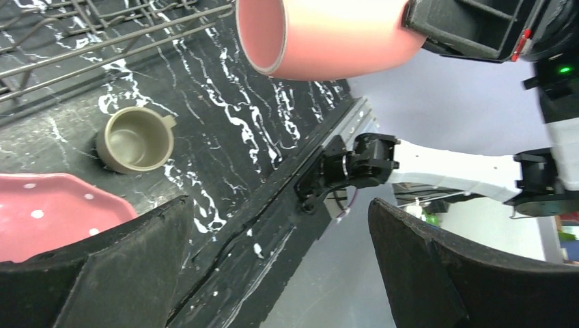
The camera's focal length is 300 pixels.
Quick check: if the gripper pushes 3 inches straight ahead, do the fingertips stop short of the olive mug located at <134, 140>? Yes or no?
yes

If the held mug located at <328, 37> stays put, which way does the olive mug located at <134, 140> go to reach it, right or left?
right

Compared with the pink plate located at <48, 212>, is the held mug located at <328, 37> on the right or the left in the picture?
right

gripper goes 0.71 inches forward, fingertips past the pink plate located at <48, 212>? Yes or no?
no

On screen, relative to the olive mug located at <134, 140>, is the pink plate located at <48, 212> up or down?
down

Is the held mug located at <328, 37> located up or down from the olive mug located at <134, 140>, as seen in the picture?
up

